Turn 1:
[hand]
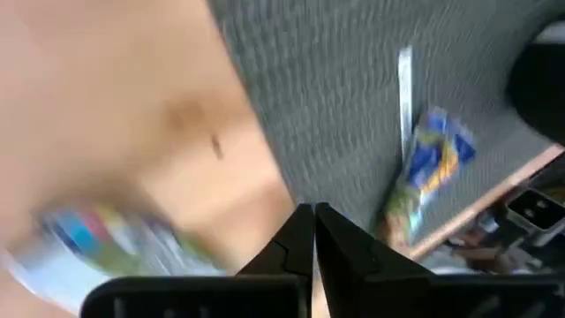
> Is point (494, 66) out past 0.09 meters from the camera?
yep
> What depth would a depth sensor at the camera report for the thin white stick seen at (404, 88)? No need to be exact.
Close to 0.17 meters.
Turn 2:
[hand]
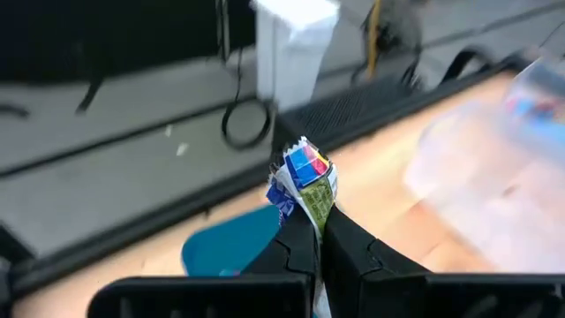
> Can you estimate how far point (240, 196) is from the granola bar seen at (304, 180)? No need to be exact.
Roughly 0.23 meters in a straight line.
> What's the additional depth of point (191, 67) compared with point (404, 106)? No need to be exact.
1.60 meters behind.
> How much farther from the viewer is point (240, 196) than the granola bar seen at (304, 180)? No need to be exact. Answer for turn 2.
It's 0.22 meters deeper.
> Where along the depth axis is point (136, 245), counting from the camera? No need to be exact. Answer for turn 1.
Roughly 0.15 meters from the viewpoint.
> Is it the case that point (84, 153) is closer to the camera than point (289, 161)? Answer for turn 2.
nope
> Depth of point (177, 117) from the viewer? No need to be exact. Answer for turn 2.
It's about 1.68 meters away.
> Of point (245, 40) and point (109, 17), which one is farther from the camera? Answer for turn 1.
point (245, 40)
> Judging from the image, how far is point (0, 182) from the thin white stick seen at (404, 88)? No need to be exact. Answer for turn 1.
Roughly 0.20 meters in a straight line.
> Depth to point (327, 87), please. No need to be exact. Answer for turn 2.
About 2.01 meters from the camera.
